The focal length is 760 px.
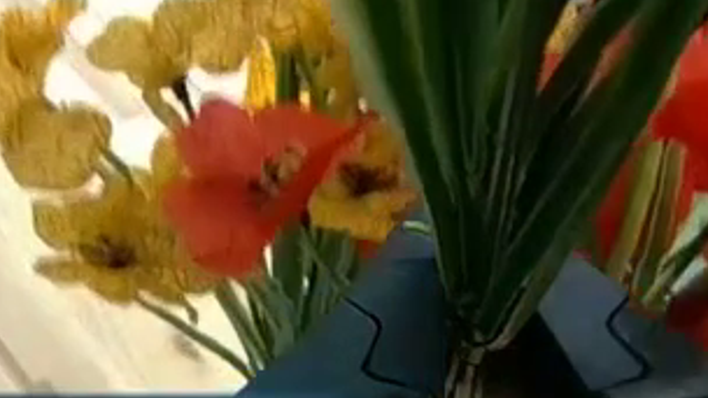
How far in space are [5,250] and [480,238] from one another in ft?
1.24

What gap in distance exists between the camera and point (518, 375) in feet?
0.27

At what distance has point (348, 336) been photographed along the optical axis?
0.07 metres

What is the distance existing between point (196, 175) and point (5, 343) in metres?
0.29

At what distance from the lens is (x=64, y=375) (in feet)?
1.21

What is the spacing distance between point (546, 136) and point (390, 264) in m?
0.02

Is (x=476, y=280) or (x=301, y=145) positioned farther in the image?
(x=301, y=145)

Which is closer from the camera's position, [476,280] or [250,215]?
[476,280]

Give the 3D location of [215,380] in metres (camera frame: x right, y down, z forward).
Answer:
(-0.067, 0.088, 0.389)

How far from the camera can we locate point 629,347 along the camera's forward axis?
0.07 metres

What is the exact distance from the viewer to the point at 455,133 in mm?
78

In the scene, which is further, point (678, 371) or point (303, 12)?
point (303, 12)

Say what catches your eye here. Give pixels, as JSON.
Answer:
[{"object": "yellow flowers", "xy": [103, 143]}]

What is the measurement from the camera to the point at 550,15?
0.235 ft

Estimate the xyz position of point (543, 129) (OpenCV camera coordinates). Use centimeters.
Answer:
(2.0, -0.7, 7.7)

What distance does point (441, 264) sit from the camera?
8.3 centimetres

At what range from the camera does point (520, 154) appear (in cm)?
7.8

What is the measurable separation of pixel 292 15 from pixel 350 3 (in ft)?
0.19
